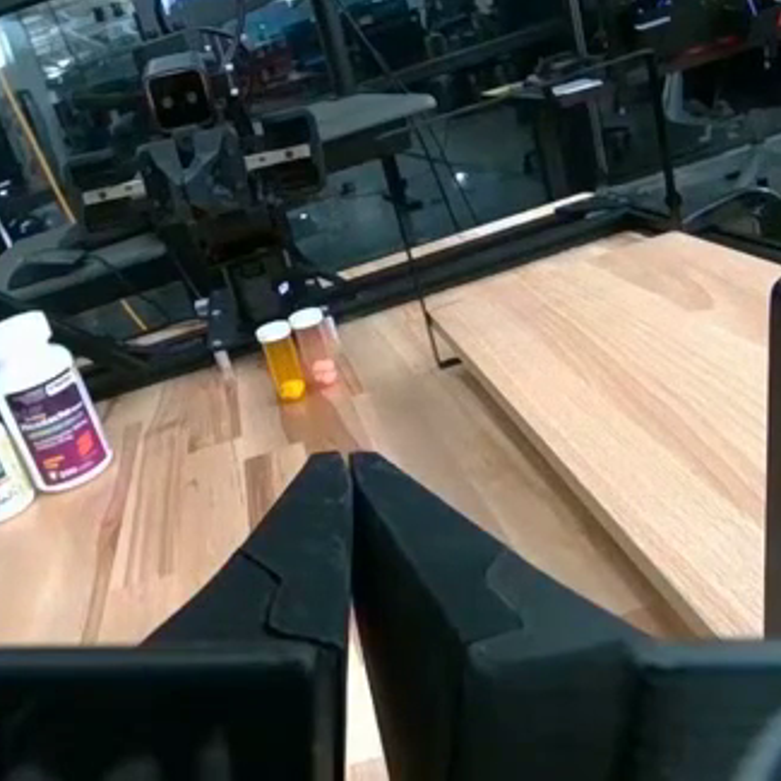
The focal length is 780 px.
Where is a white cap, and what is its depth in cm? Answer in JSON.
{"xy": [22, 332], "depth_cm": 56.8}
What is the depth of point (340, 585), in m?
0.067
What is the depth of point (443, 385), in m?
0.567
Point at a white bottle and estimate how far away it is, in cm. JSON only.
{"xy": [39, 395], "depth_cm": 56.5}
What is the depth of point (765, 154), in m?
3.241
